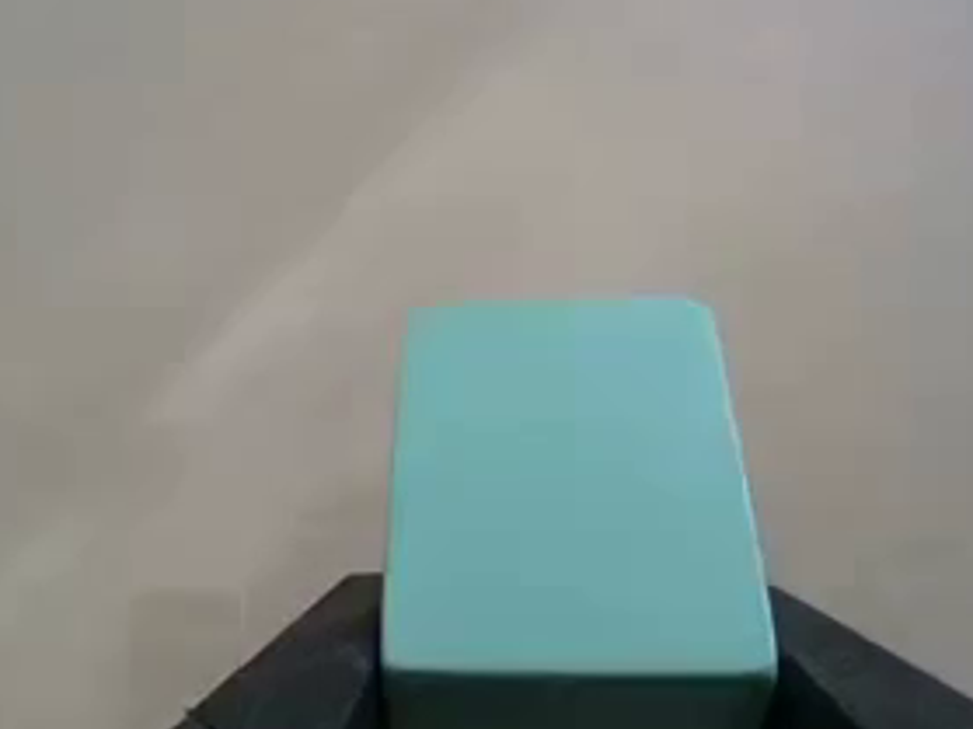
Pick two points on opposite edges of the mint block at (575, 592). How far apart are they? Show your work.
Actual span: about 2.9 cm
Edges: (385, 592), (768, 592)
Span in pixels = 768 - 385 = 383 px
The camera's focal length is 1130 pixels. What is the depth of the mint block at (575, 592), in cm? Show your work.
Distance = focal length * actual span / span in pixels = 1130 * 2.9 / 383 = 8.6 cm
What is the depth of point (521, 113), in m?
0.219
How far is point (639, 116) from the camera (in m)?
0.220
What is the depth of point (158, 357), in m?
0.214
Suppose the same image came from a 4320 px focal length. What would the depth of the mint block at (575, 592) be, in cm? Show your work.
Distance = focal length * actual span / span in pixels = 4320 * 2.9 / 383 = 32.7 cm
